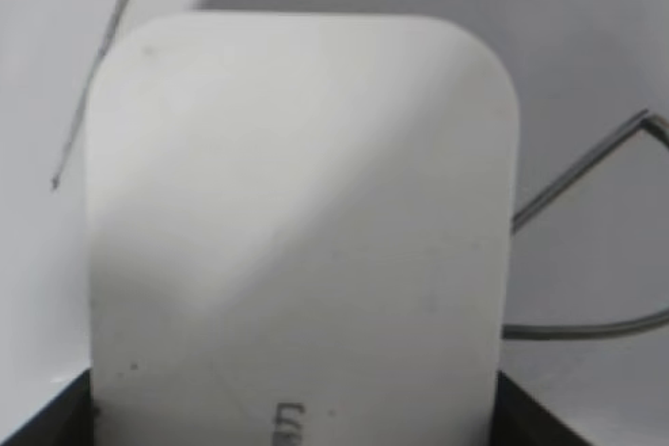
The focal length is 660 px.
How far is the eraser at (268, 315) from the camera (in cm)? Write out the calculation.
True size ~ 5.8 cm
Opposite edges: (91, 315), (501, 315)
Size in pixels = 501 - 91 = 410 px
Depth = focal length * true size / size in pixels = 660 * 5.8 / 410 = 9.3 cm
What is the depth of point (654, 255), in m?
0.133
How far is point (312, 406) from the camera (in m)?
0.097
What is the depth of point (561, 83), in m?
0.126
